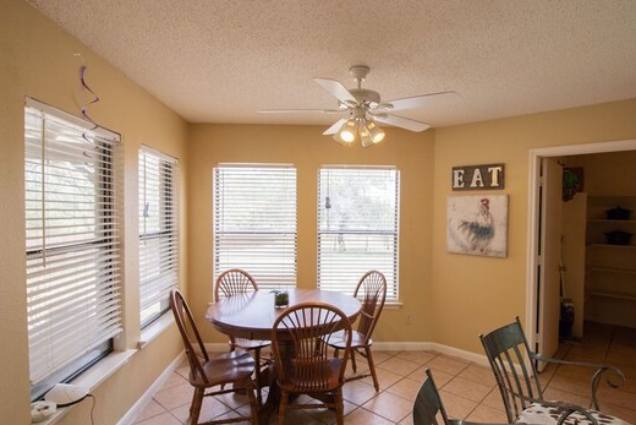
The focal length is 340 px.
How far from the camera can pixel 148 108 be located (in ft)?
9.53

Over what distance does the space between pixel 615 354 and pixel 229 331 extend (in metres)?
4.20

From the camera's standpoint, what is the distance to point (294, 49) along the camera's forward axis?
205 centimetres

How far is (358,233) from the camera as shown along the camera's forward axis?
3.82 meters

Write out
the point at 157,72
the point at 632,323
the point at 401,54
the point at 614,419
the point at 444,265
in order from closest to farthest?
the point at 614,419
the point at 401,54
the point at 157,72
the point at 444,265
the point at 632,323

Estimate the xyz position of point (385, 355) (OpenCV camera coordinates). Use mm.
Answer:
(757, 1582, 3631)

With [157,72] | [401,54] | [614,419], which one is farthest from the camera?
[157,72]

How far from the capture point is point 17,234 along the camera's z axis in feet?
5.43

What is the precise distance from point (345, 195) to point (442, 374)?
6.85ft

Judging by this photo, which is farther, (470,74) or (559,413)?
(470,74)

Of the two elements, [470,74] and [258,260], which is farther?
[258,260]

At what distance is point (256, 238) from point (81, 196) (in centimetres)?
186

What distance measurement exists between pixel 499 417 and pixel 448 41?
105 inches

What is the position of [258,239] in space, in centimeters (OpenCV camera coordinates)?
(-65, 31, 382)

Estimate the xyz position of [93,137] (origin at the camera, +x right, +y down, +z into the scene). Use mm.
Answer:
(-1434, -475, 2281)

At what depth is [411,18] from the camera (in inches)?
66.1

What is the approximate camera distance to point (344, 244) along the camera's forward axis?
382 centimetres

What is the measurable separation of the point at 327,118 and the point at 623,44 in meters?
2.28

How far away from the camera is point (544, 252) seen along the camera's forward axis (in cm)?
321

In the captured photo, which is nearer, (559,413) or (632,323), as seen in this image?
(559,413)

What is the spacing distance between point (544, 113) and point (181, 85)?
10.5 feet

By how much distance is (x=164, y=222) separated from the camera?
3.32 meters

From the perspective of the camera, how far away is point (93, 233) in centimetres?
229
